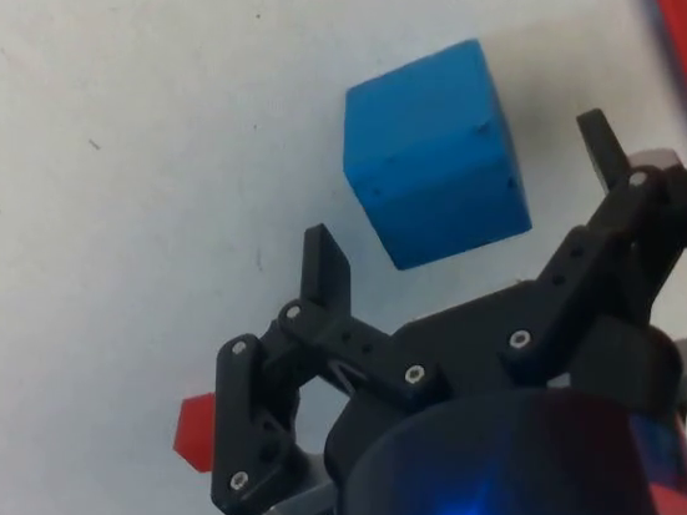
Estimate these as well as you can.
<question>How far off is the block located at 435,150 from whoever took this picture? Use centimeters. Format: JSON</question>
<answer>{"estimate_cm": 23.5}</answer>
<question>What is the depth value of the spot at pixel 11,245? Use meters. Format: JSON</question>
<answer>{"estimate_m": 0.333}</answer>
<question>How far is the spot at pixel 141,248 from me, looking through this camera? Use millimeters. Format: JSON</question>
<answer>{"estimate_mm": 334}</answer>
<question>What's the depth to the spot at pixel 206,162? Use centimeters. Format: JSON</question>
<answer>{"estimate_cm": 30.2}</answer>
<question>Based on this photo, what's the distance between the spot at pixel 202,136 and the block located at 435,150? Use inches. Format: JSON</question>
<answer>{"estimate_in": 4.0}</answer>
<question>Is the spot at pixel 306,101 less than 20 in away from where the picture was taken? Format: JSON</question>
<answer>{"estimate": true}</answer>
